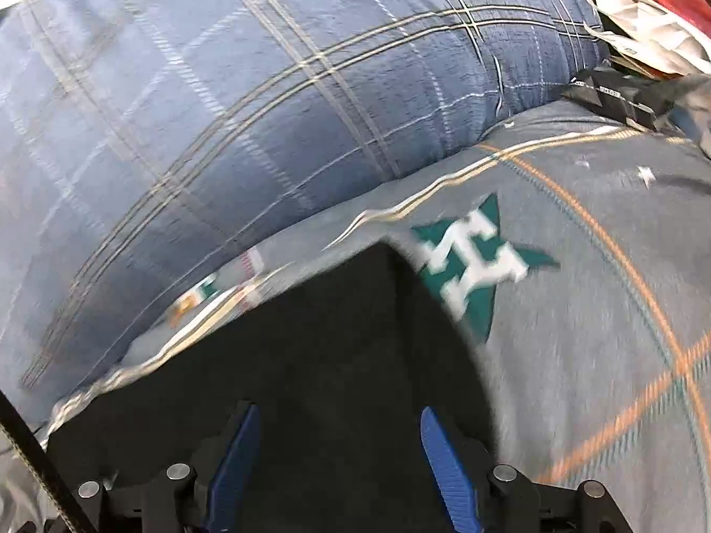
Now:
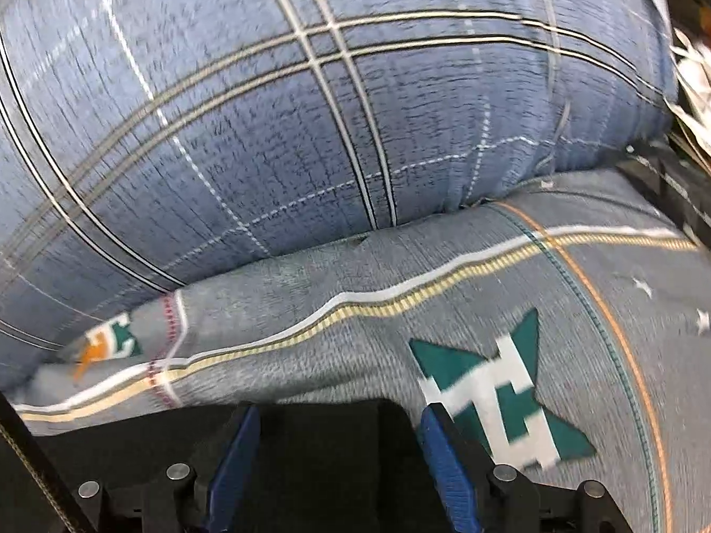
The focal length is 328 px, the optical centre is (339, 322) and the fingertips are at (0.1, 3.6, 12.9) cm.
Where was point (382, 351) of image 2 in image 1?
[392, 237]
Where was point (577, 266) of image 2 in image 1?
[526, 164]
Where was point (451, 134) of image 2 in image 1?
[415, 103]
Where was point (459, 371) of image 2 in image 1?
[443, 234]
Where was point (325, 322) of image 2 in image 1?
[353, 229]
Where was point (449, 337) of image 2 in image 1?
[435, 218]
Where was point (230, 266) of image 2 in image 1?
[290, 222]
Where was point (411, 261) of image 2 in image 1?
[410, 189]
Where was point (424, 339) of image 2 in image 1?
[419, 225]
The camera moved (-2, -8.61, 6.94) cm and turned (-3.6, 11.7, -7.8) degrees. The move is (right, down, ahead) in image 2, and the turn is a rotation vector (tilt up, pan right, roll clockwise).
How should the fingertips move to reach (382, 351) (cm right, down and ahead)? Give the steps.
Same point in image 1: (392, 237)
Lens distortion: small
Without the rotation = (392, 237) rotated by (3.6, -11.7, 7.8) degrees = (338, 220)
Disparity in y = 220 - 351 = -131 px
Pixels from centre = 220 - 322 = -102 px
Depth = (focal length × move down - pixels from centre × move ahead) / disparity = (328 × (-8.61) - (-102) × 6.94) / (-131) = (-2824.08 - (-707.88)) / (-131) = -2116.2 / (-131) = 16.2 cm
Right of the camera = (x - centre x) × depth / focal length = (382 - 339) × 16.2 / 328 = 2.1 cm
Down from the camera = (y - centre y) × depth / focal length = (351 - 322) × 16.2 / 328 = 1.4 cm
From the fingertips = (right, down, depth) - fingertips = (2.1, 1.4, 16.2) - (0.1, 3.6, 12.9) = (2.0, -2.2, 3.3) cm
Would closing now pinch that exact spot? no
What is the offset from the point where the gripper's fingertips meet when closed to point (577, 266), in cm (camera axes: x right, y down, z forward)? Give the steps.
Same point in image 1: (526, 164)
Lens distortion: large, but it mostly cancels out here
Without the rotation = (526, 164) rotated by (3.6, -11.7, 7.8) degrees = (469, 175)
Disparity in x = 469 - 577 = -108 px
Pixels from centre = 469 - 339 = 130 px
Depth = (focal length × move right - pixels from centre × move ahead) / disparity = (328 × (-2) - 130 × 6.94) / (-108) = (-656 - 902.2) / (-108) = -1558.2 / (-108) = 14.4 cm
Right of the camera ≈ 13.2 cm
Down from the camera ≈ -3.1 cm
From the fingertips = (right, down, depth) - fingertips = (13.2, -3.1, 14.4) - (0.1, 3.6, 12.9) = (13.1, -6.7, 1.5) cm
Would closing now pinch that exact spot? no
